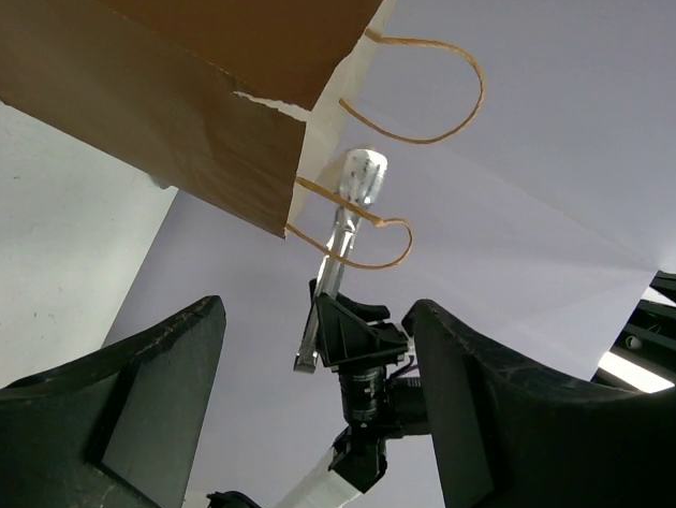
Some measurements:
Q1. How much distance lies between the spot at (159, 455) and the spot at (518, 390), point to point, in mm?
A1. 77 mm

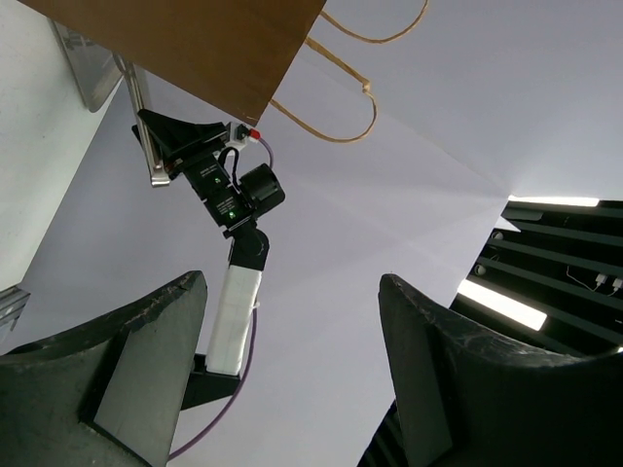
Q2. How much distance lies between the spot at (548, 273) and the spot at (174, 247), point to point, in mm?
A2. 2190 mm

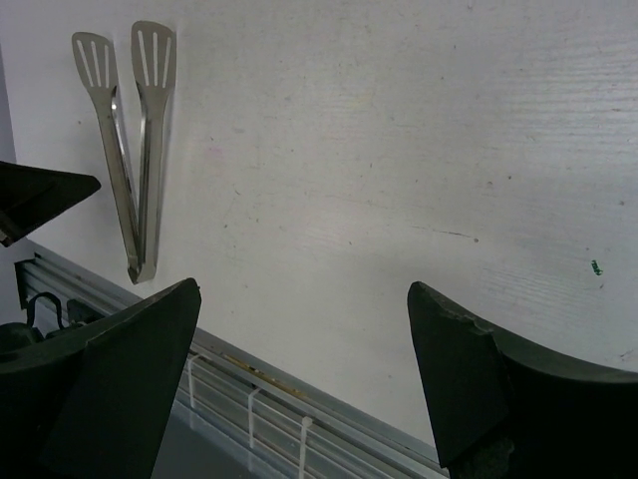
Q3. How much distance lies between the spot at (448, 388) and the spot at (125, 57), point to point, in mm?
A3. 468 mm

